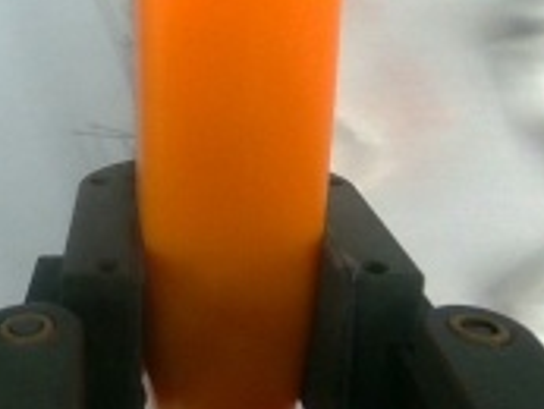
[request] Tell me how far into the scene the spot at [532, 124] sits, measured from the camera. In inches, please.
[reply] approximately 5.6 inches
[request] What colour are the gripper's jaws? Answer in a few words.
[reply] Black or dark grey
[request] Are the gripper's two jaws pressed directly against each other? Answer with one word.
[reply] No
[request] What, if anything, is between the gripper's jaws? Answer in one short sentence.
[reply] The gripper is holding a smooth, bright orange object that looks like a bar or handle.
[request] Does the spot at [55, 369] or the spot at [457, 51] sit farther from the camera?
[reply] the spot at [457, 51]
